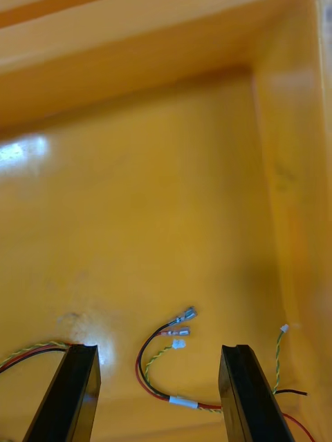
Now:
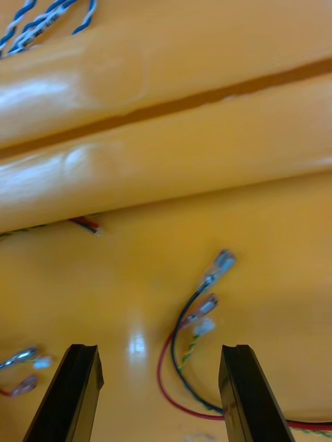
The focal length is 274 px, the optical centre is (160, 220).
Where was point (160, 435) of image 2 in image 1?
[39, 320]
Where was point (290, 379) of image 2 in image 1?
[120, 258]
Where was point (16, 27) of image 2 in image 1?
out of view
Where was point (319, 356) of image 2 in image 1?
[134, 236]
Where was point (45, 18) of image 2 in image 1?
out of view
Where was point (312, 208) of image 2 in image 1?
[109, 131]
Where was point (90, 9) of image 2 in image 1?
out of view
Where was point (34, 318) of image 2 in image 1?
out of view
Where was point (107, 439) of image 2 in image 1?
out of view
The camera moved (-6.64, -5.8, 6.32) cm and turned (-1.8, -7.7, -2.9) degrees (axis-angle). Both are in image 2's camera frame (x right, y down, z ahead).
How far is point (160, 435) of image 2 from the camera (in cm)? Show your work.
In image 1: (39, 320)
Lens distortion: too large to triangulate
Depth ≈ 15.4 cm
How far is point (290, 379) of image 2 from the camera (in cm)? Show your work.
In image 1: (120, 258)
Lens distortion: small
Corrected for the turn = (120, 258) rotated by (1.8, 7.7, 2.9) degrees = (156, 248)
Disparity in x = 156 - 290 = -134 px
Pixels from centre = 156 - 160 = -4 px
Depth = (focal length · move right - pixels from centre · move ahead) / disparity = (274 · (-6.64) - (-4) · 6.32) / (-134) = (-1819.36 - (-25.28)) / (-134) = -1794.08 / (-134) = 13.4 cm
